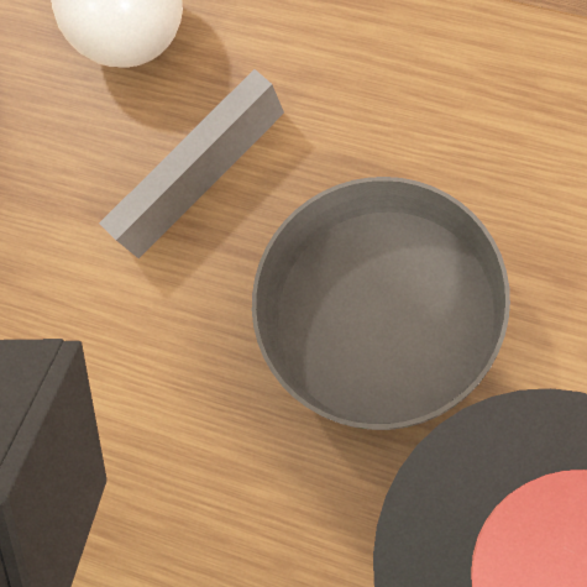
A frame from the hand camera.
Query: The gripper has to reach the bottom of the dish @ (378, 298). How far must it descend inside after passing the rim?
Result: 2 cm
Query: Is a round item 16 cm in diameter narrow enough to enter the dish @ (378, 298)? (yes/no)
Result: no
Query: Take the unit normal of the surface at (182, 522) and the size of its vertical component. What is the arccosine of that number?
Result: 0°
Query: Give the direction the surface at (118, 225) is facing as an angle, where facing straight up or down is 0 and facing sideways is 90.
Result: 1°
